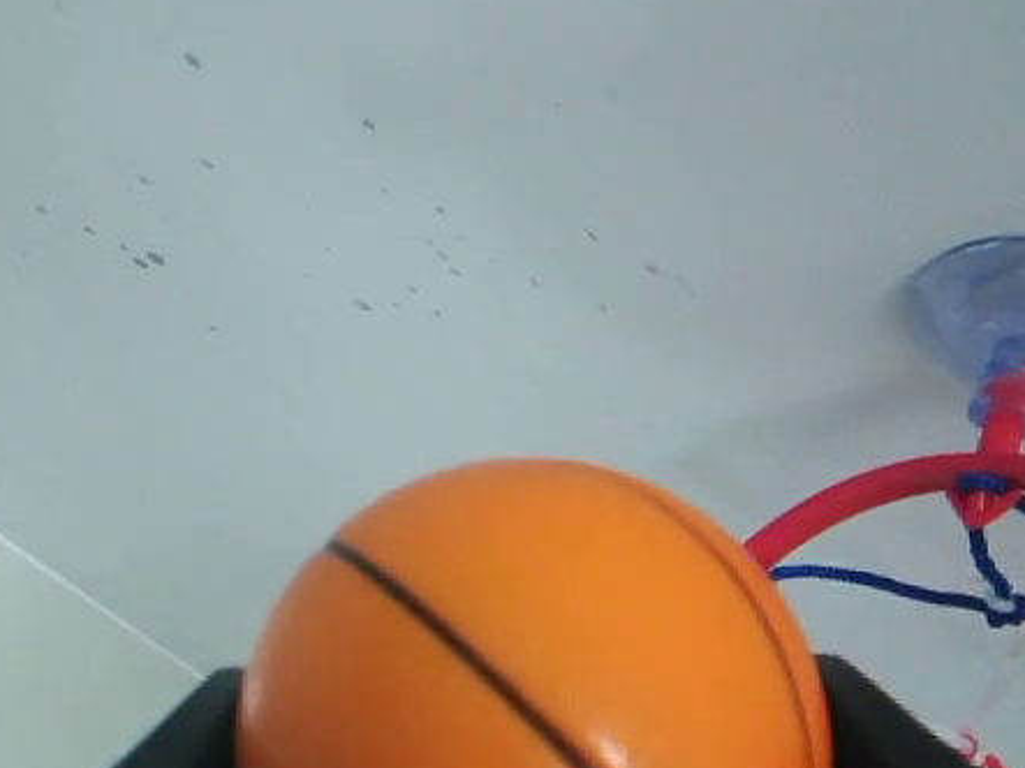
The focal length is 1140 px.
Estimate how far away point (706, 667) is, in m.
0.095
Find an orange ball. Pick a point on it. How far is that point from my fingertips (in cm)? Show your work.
Where the fingertips would meet: at (517, 745), depth ≈ 12.0 cm
Orange ball: at (537, 764), depth ≈ 8.9 cm
Forward = object depth - fingertip depth = 8.9 - 12.0 = -3.1 cm
Right of the fingertips ≈ 0.2 cm
Down from the fingertips ≈ -0.7 cm
Total distance = sqrt(forward^2 + right^2 + down^2) = sqrt((-3.1)^2 + 0.2^2 + (-0.7)^2) = 3.2 cm
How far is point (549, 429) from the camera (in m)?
0.285
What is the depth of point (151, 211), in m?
0.290
